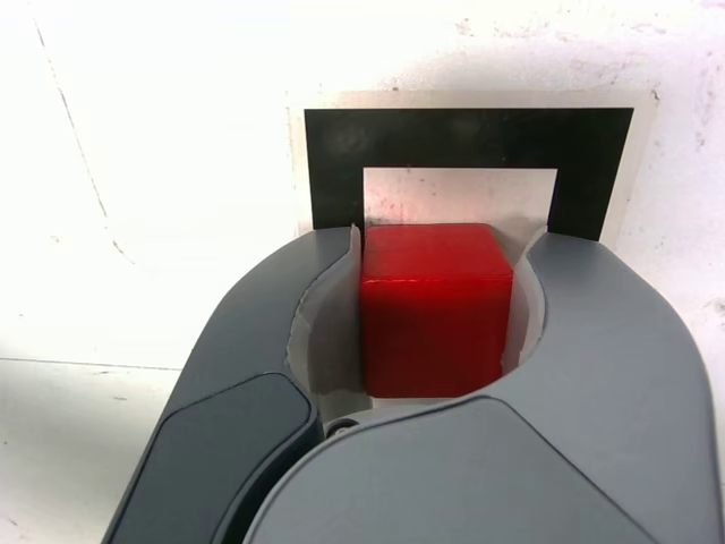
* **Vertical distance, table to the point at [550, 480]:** 10.6 centimetres
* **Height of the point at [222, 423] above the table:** 9.6 centimetres
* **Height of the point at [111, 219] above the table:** 0.0 centimetres
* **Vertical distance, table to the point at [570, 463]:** 10.3 centimetres
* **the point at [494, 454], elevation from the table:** 10.2 centimetres
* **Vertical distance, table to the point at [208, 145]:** 0.0 centimetres
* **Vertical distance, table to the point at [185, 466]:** 10.3 centimetres
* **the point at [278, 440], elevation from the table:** 9.8 centimetres
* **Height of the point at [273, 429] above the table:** 9.7 centimetres
